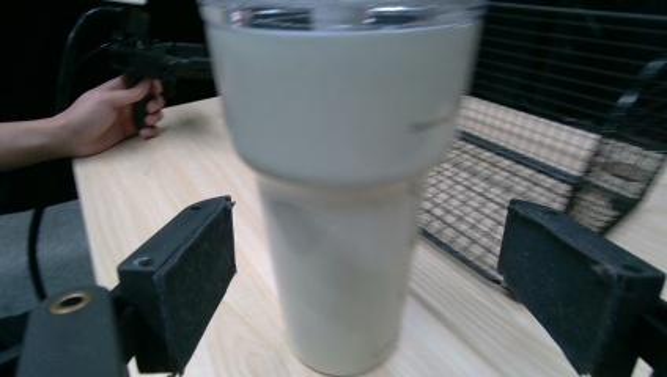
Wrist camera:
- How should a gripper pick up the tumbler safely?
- It should close evenly around the narrower lower body and keep the tumbler upright in case there is liquid inside.
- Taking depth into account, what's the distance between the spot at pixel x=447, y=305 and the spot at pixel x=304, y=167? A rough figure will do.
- The distance separating the spot at pixel x=447, y=305 and the spot at pixel x=304, y=167 is roughly 18 cm.
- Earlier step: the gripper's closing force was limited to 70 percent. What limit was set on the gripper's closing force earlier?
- The closing force was limited to 70 percent.
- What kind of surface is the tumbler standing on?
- It is standing on a light tabletop with a wood-grain look.
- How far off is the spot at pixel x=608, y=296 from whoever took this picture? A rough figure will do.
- The camera is separated from the spot at pixel x=608, y=296 by 6 cm.
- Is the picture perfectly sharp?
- No, it looks somewhat soft and blurry, including on the tumbler.
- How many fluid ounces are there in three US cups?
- There are 24 US fluid ounces in three US cups.
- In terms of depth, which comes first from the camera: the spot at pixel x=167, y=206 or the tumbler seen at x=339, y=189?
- Comparing how far the spot at pixel x=167, y=206 and the tumbler seen at x=339, y=189 are from the camera, the nearer is the tumbler seen at x=339, y=189.
